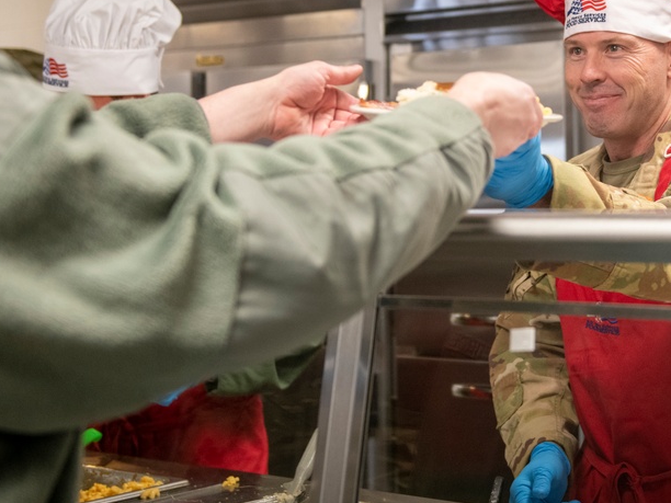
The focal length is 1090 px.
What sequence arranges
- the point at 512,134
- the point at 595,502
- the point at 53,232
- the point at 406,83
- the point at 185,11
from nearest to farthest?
the point at 53,232 → the point at 512,134 → the point at 595,502 → the point at 406,83 → the point at 185,11

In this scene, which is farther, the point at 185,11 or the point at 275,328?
the point at 185,11

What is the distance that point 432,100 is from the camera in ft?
2.75

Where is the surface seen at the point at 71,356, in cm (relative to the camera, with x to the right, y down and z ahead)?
(-16, 6, 67)

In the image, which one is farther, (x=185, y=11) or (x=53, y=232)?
(x=185, y=11)

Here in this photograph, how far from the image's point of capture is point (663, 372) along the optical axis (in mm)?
1080

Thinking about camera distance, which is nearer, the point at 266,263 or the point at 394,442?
the point at 266,263

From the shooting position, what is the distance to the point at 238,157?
2.39ft

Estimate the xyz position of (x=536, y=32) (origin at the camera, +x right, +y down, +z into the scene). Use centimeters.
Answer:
(71, -78, 379)

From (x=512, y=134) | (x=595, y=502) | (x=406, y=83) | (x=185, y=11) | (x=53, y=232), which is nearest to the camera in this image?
(x=53, y=232)

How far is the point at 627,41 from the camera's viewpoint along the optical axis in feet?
7.30

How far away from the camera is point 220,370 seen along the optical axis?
0.74 meters

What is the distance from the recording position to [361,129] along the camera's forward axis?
2.58 ft

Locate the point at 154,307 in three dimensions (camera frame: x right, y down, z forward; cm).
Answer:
(-11, 3, 67)

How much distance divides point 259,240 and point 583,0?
1765 mm

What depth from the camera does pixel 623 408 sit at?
1.17 metres

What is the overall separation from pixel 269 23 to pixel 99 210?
154 inches

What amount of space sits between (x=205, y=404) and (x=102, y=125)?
6.47 feet

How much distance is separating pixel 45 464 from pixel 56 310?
0.51 feet

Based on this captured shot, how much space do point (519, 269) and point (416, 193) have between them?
0.34 meters

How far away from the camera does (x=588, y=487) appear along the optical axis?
123 centimetres

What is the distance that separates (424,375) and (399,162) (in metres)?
0.53

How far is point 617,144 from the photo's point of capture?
227 cm
